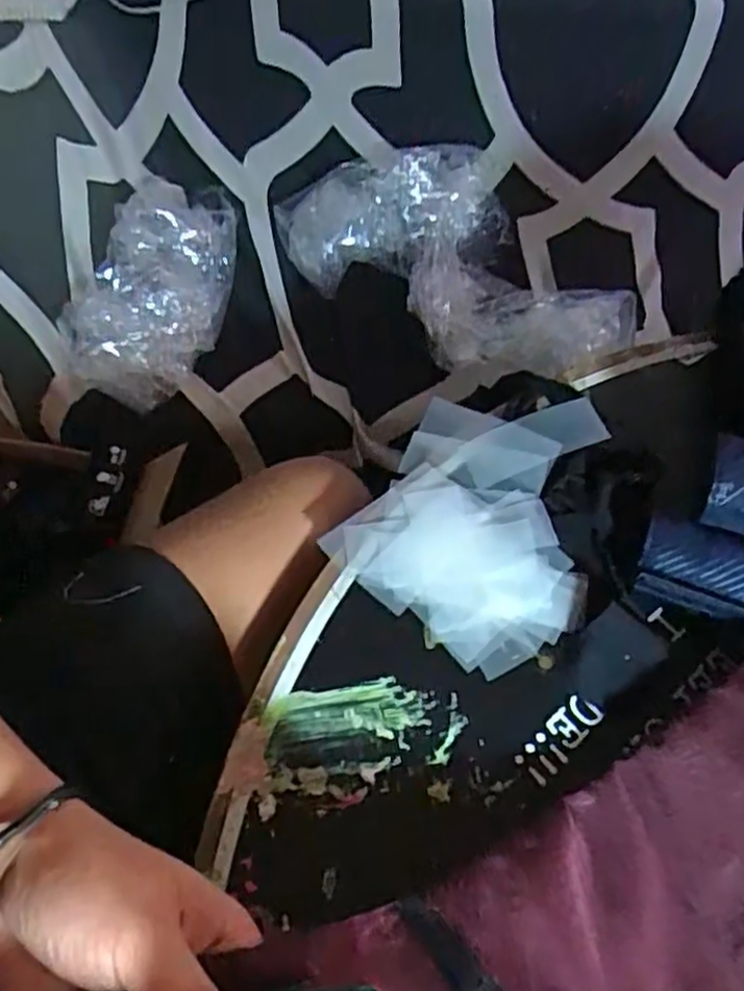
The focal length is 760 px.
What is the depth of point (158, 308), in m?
0.92
